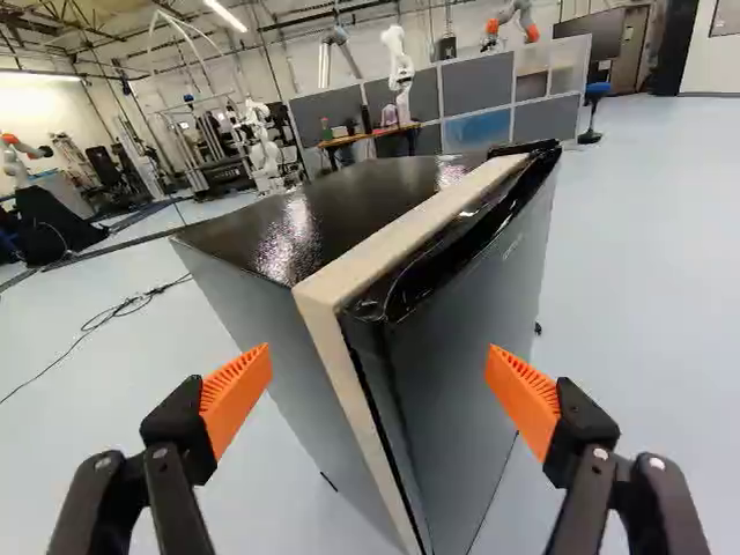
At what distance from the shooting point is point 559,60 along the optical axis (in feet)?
9.932

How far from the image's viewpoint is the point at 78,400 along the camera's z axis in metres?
1.310

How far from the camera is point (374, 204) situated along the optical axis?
36.0 cm

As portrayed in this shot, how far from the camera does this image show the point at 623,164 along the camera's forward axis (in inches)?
108.28

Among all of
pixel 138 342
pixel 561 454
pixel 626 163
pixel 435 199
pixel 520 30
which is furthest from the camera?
pixel 520 30

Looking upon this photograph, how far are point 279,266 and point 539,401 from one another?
224mm

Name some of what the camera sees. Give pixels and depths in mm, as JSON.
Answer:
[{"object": "door", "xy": [468, 360], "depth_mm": 314}]

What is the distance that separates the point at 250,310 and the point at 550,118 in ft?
14.206

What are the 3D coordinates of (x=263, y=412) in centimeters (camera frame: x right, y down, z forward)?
(-46.6, 47.8, 107.4)

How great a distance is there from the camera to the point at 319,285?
0.213 meters

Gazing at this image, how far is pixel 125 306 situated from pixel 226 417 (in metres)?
2.757

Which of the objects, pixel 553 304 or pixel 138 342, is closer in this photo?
pixel 553 304

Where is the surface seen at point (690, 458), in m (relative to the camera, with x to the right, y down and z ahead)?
(0.832, 0.454, 0.706)

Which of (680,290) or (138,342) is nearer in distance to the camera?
(680,290)

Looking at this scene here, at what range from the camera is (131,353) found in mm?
1575

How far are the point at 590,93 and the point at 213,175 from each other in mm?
5928

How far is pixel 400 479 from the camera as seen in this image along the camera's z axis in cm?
32.8

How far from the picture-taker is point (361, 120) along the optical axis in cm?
288.9
